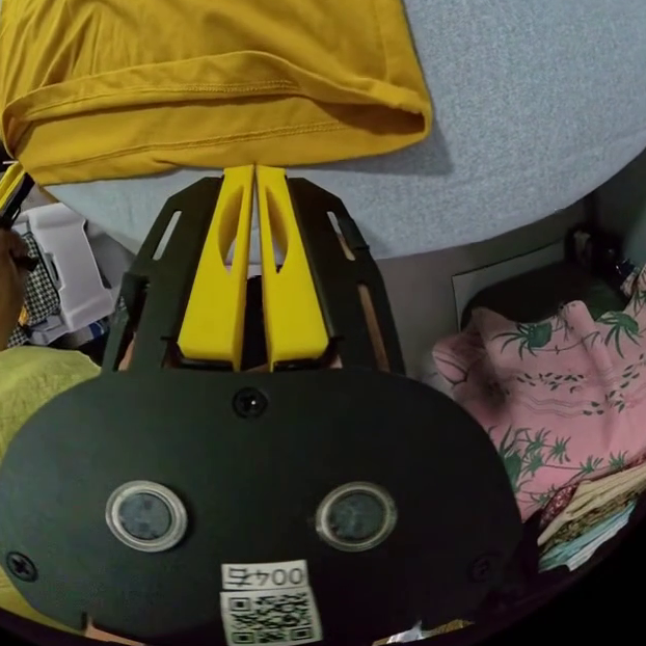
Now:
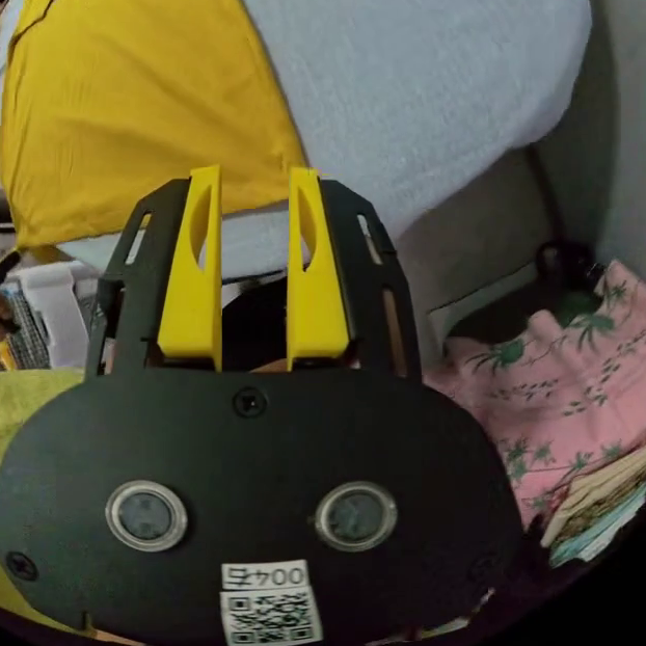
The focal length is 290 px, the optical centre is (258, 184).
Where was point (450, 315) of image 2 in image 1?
[474, 282]
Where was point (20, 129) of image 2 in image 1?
[15, 50]
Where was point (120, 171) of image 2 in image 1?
[144, 93]
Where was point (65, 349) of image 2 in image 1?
[77, 293]
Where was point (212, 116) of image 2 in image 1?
[299, 12]
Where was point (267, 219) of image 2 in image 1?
[382, 178]
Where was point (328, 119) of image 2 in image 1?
[483, 41]
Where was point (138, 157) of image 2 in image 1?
[172, 71]
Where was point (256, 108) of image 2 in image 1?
[375, 5]
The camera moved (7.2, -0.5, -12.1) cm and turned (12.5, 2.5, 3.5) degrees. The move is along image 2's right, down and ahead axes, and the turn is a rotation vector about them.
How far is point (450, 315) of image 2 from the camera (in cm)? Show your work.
In image 1: (474, 282)
Lens distortion: too large to triangulate
Estimated depth ≈ 111.0 cm
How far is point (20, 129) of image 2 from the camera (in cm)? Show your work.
In image 1: (15, 50)
Lens distortion: too large to triangulate
Estimated depth ≈ 54.1 cm
